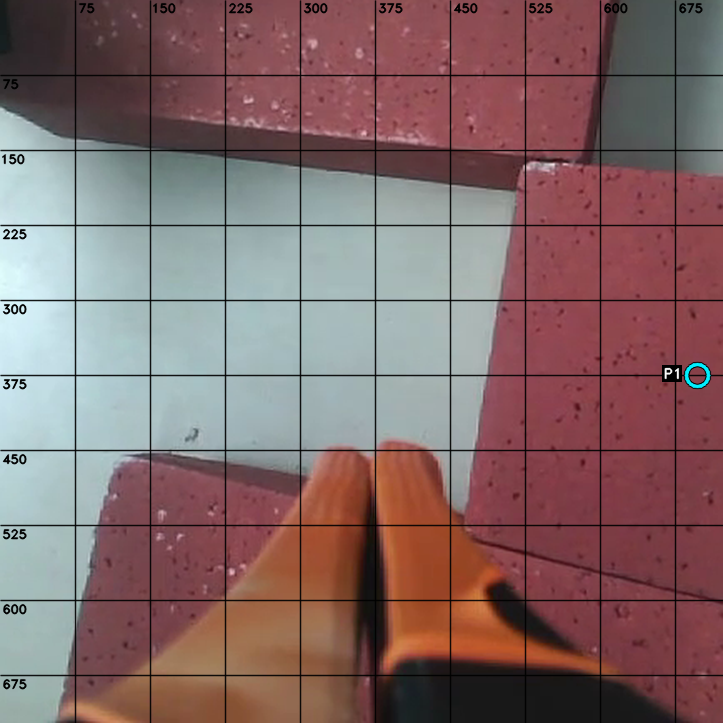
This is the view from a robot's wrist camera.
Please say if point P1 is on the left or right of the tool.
Right
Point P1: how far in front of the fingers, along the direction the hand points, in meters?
0.111 m
